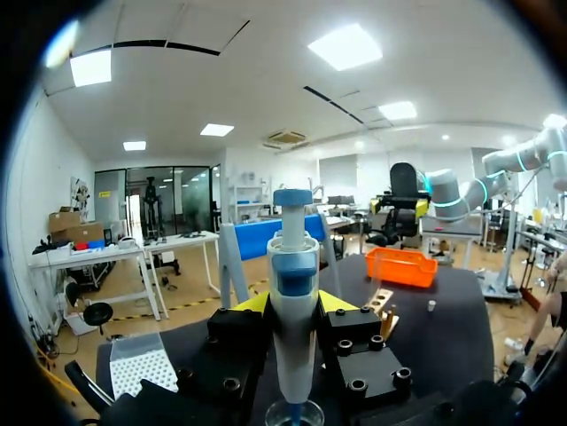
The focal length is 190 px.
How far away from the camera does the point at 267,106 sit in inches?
103.20

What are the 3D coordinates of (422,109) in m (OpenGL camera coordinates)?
(2.249, 1.951, -2.249)

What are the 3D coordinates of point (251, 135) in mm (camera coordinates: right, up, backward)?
(-967, 2017, -3986)

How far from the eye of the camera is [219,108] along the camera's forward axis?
2488 millimetres

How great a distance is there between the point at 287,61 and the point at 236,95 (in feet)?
3.25

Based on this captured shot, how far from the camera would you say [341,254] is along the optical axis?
3.01 metres

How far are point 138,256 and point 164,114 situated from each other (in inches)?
95.30

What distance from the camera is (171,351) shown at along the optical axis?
27.9 centimetres

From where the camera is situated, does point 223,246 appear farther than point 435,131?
No

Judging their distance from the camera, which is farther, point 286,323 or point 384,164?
point 384,164

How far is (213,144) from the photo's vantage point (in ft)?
13.92

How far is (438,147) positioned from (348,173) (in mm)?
3096

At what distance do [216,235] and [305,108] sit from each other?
2.48 meters

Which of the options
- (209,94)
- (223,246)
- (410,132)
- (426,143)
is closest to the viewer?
(223,246)

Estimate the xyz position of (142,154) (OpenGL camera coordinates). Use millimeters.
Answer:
(-4143, 1847, -3697)

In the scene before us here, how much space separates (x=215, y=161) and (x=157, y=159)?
6.258 feet

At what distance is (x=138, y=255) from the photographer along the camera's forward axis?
1.21 m

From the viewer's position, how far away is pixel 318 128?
375.4 centimetres

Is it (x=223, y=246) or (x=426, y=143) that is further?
(x=426, y=143)

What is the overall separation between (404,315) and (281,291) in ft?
1.58

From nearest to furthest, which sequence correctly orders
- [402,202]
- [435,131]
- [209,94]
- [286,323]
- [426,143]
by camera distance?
1. [286,323]
2. [402,202]
3. [209,94]
4. [435,131]
5. [426,143]

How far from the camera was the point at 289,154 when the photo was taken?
229.97 inches

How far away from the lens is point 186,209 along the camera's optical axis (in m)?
5.14
